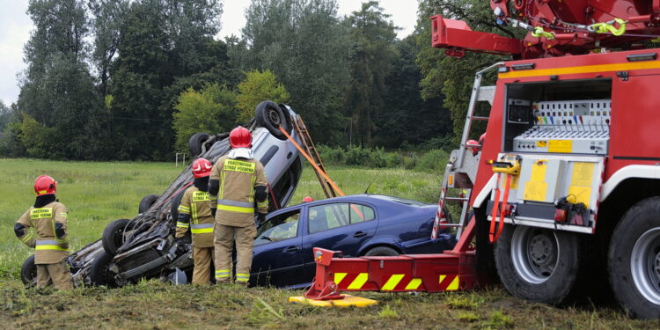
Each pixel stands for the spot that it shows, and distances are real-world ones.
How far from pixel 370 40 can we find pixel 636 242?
72289 millimetres

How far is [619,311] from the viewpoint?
18.5 ft

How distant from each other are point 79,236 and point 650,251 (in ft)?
44.2

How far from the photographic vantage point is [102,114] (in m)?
68.9

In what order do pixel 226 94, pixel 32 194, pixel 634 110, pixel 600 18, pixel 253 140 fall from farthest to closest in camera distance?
pixel 226 94, pixel 32 194, pixel 253 140, pixel 600 18, pixel 634 110

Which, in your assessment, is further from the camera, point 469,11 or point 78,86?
point 78,86

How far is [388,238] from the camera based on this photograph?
8227 millimetres

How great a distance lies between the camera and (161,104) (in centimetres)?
6962

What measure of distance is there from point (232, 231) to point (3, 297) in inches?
106

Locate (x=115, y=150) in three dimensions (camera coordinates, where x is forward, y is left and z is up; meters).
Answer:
(70.00, 21.69, 1.51)

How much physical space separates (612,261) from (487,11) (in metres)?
22.2

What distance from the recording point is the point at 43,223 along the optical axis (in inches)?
377

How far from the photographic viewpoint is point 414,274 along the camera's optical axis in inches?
267

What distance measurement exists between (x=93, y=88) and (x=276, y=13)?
64.4ft

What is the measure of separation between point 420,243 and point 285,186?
3766 mm

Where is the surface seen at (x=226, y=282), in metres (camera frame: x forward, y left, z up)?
(8.57, 1.28, -1.45)

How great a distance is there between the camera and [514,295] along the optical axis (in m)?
6.33

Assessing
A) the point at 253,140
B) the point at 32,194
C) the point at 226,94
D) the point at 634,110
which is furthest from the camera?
the point at 226,94

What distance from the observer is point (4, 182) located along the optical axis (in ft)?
105

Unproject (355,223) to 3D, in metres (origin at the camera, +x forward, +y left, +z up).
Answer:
(8.51, -0.32, -0.73)

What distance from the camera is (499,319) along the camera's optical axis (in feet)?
17.9

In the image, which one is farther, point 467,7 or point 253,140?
point 467,7

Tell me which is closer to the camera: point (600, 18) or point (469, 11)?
point (600, 18)
